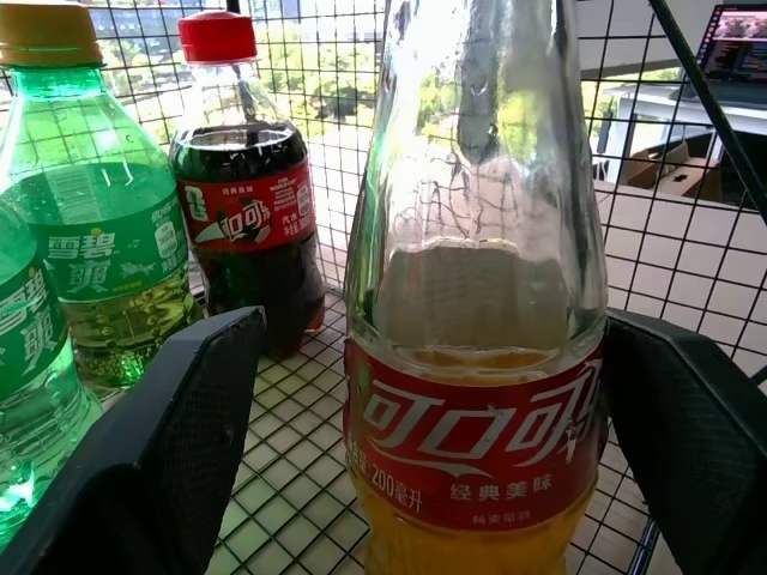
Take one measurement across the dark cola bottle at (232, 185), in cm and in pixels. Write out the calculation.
Actual size: about 5.6 cm
Opposite edges: (181, 197), (309, 169)
Size in the image = sqrt((309 - 181)^2 + (197 - 169)^2) = 131 px
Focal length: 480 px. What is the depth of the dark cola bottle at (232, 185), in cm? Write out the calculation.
Depth = focal length * actual size / size in the image = 480 * 5.6 / 131 = 20.5 cm
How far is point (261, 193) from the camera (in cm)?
19.7
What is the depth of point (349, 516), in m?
0.172
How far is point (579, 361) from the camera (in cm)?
7.5
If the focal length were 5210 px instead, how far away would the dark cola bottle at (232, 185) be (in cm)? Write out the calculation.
Depth = focal length * actual size / size in the image = 5210 * 5.6 / 131 = 222.7 cm
